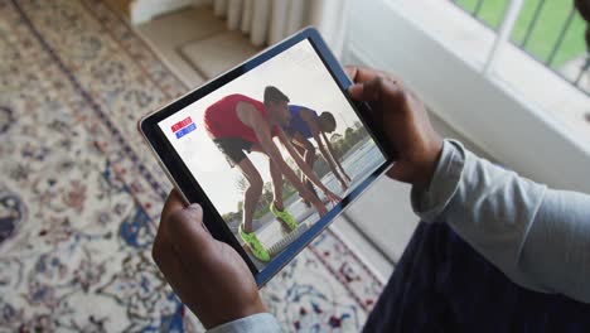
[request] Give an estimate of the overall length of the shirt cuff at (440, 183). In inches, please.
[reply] 4 inches
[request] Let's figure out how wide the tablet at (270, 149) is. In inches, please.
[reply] 9 inches
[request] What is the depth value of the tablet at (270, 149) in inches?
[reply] 30 inches
